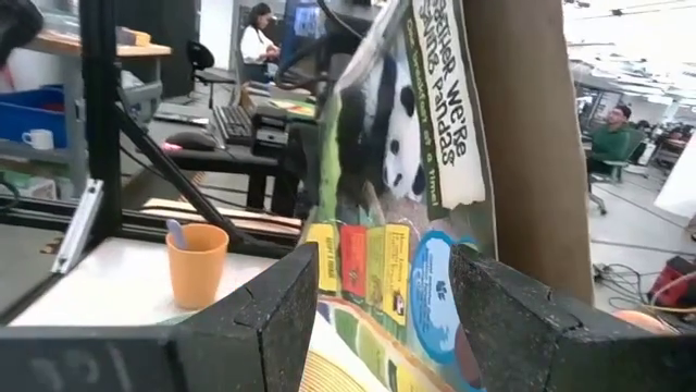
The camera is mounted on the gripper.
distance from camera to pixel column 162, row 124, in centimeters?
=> About 110 cm.
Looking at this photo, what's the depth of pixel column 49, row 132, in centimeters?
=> About 229 cm.
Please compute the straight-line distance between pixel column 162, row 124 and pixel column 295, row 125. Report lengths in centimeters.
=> About 94 cm.
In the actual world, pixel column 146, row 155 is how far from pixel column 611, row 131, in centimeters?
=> About 539 cm.
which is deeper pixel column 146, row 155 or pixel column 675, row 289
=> Pixel column 675, row 289.
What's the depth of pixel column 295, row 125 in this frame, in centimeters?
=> About 35 cm.
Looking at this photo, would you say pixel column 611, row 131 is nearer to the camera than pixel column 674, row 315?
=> No.
